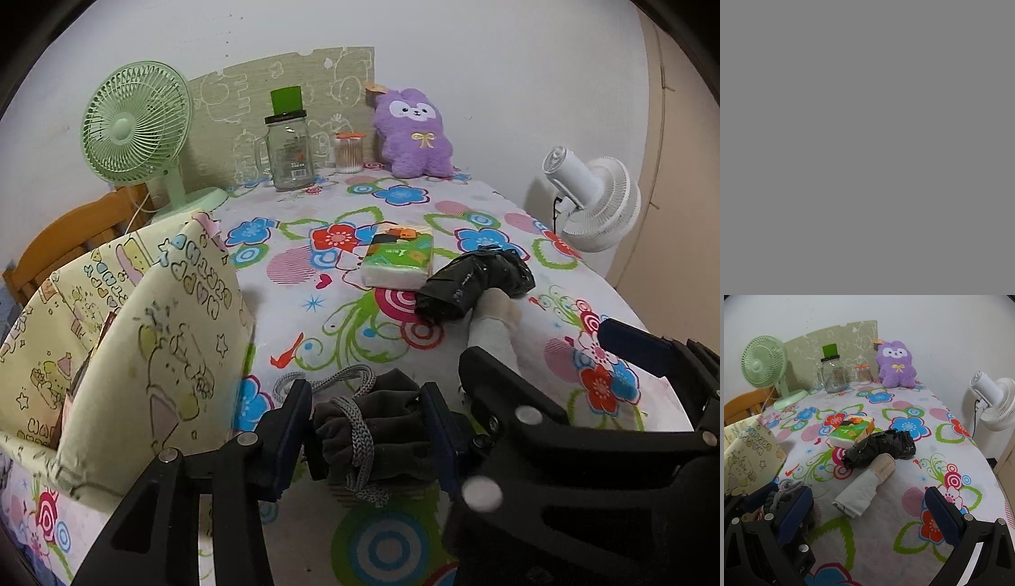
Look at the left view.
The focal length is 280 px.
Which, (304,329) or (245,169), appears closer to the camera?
(304,329)

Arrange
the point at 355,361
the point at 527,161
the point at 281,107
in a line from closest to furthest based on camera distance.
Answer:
1. the point at 355,361
2. the point at 281,107
3. the point at 527,161

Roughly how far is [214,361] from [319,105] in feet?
1.803

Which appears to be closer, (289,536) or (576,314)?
(289,536)

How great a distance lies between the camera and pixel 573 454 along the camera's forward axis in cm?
4.1

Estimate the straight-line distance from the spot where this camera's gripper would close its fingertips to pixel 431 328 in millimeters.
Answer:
76

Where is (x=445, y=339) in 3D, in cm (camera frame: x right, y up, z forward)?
(5.5, -1.6, 17.7)

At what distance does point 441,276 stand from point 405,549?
16.5cm

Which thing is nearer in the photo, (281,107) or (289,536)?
(289,536)

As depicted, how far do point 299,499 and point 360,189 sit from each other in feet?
1.332

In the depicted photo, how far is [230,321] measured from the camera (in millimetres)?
149

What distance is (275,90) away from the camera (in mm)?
396

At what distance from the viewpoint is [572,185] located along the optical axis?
45.3 centimetres

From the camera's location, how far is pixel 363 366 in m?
0.163

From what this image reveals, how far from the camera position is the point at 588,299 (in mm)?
193

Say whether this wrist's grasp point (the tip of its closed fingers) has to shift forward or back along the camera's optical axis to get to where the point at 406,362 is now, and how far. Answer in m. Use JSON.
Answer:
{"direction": "forward", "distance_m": 0.035}

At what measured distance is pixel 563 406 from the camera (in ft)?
0.425

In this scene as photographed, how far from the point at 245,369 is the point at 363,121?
544 mm

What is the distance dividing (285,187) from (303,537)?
46.6 centimetres

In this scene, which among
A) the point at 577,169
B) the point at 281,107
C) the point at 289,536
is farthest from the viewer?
the point at 577,169

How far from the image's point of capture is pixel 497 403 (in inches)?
2.76

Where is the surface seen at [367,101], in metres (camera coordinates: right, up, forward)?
(0.011, 0.441, 0.447)

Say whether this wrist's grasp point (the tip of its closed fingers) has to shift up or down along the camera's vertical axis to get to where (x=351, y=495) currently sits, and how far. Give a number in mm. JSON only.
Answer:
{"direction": "down", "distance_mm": 50}

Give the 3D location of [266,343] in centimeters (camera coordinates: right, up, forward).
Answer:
(-6.6, -2.0, 18.3)

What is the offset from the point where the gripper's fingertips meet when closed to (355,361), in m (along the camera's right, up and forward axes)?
(-0.004, 0.006, 0.038)

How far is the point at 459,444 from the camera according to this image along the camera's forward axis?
0.230 ft

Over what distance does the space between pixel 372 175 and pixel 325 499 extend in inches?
19.30
